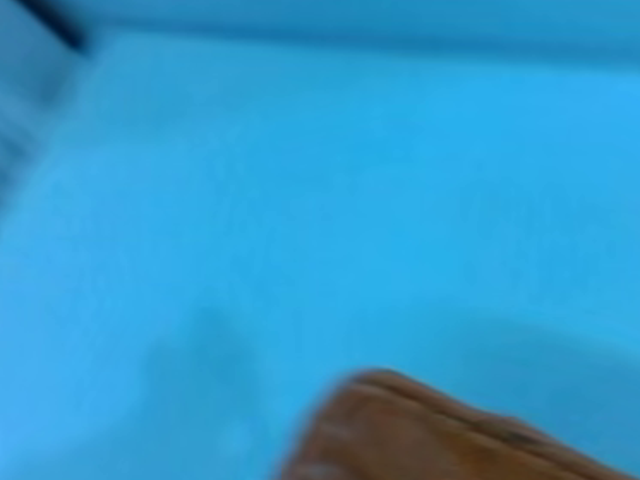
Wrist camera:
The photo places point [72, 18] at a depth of 1046 millimetres.
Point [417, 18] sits 781 millimetres from the camera.
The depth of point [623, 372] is 603 millimetres.
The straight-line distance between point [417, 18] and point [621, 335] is 297 millimetres.
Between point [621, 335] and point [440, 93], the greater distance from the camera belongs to point [440, 93].
